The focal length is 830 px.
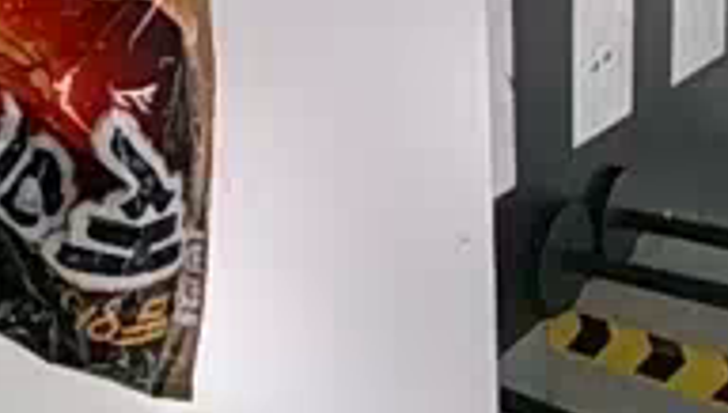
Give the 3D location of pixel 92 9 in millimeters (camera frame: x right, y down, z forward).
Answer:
(-56, -41, 161)

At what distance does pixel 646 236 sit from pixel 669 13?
736mm

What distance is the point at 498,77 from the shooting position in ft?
6.670

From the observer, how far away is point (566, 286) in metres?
2.446

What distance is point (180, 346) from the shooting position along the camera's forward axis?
0.189 m

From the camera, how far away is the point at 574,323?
8.123 feet

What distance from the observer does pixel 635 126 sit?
9.082 feet

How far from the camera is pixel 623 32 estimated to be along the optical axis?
2.569 m

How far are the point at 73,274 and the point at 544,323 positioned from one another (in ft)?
7.845

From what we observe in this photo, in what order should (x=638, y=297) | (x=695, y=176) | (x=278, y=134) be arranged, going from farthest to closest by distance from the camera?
(x=695, y=176), (x=638, y=297), (x=278, y=134)

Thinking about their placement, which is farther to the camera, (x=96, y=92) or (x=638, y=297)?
(x=638, y=297)

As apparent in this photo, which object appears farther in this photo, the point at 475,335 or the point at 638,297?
the point at 638,297

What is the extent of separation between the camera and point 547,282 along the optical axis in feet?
7.795

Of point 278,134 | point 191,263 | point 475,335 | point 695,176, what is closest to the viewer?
point 191,263

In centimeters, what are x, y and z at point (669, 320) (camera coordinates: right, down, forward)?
(81.2, 30.0, 244.8)

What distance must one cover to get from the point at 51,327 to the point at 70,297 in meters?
0.010

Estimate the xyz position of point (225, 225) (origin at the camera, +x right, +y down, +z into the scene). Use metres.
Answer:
(-0.060, 0.008, 0.353)

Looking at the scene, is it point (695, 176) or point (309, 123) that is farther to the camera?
point (695, 176)

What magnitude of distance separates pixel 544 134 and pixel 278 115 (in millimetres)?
1981

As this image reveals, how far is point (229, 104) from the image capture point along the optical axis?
340 millimetres

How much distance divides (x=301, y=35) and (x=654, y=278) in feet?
6.747

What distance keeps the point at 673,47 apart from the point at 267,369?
2796 mm

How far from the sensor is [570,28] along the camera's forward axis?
2285 millimetres
